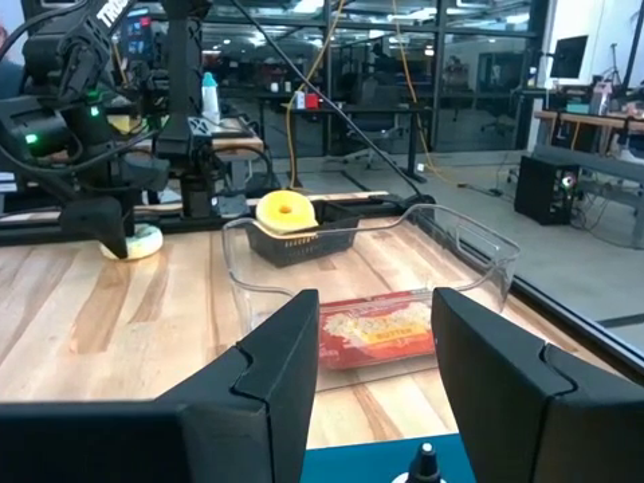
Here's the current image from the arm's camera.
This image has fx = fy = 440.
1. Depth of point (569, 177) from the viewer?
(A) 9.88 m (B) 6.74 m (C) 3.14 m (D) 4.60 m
(C)
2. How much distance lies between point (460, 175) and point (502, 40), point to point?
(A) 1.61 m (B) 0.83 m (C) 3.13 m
(A)
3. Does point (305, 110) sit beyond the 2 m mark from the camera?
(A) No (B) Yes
(B)
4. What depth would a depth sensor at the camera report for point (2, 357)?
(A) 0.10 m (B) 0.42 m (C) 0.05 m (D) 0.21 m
(B)
